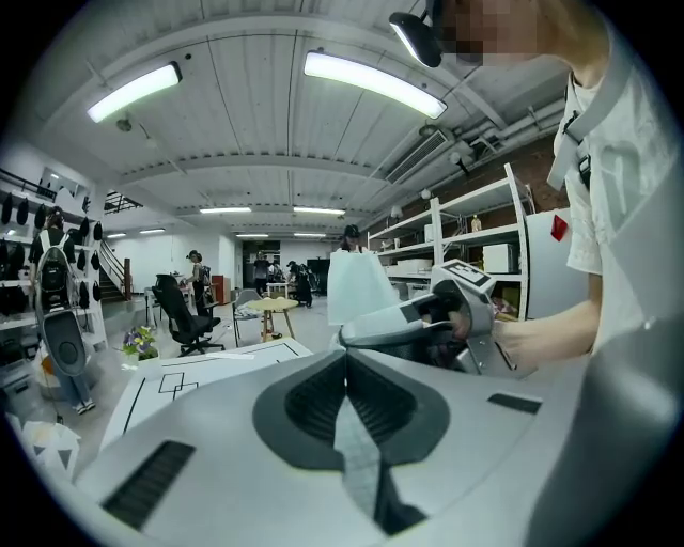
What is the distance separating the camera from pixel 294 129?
159.9 centimetres

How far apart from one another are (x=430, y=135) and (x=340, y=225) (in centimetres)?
349.1

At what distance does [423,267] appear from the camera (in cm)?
210.4

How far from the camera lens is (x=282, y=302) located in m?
1.802

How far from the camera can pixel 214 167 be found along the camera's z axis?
176.2 centimetres

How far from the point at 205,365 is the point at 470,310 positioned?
65.5 centimetres

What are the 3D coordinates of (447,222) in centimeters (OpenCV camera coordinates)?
(163.9, -78.2, 222.6)

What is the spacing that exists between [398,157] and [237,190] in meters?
3.205

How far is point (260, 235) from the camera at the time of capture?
449.0 cm

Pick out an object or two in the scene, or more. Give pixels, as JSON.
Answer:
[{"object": "pouch", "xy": [360, 285]}]

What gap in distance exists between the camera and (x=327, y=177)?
110.32 inches

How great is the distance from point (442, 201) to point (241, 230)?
5184mm

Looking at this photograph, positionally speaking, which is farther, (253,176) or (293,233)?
(293,233)

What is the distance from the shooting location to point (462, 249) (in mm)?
1966

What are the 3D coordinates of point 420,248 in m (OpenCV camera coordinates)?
(1.100, -0.341, 2.148)

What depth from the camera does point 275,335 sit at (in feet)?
5.646

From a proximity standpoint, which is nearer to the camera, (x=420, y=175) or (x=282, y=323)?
(x=420, y=175)

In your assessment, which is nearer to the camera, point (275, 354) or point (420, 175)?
point (275, 354)
